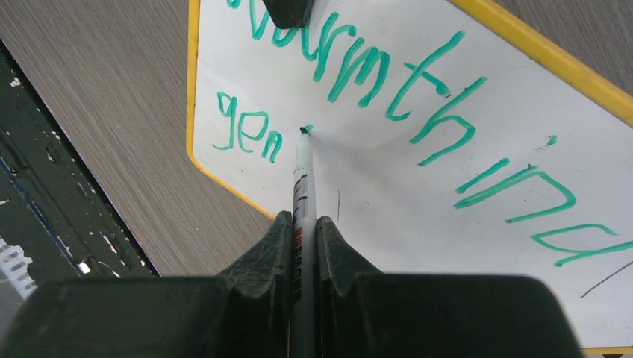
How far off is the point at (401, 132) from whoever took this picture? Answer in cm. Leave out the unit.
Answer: 14.7
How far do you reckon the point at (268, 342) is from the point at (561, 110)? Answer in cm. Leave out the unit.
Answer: 12.0
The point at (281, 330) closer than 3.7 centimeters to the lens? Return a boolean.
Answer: False
